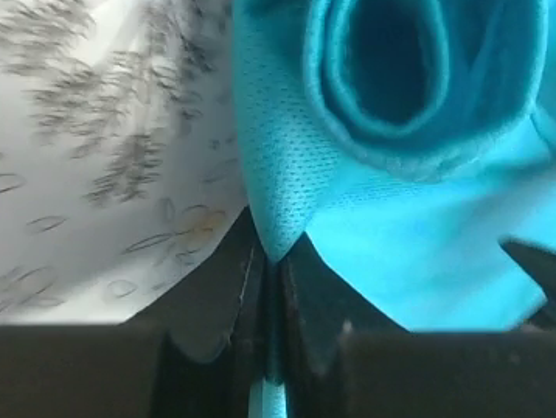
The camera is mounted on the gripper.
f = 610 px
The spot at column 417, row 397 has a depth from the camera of 32 millimeters.
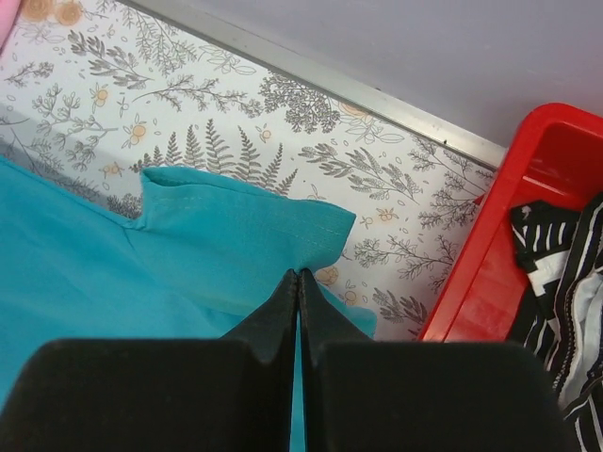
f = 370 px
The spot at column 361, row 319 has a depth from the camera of 292 millimeters.
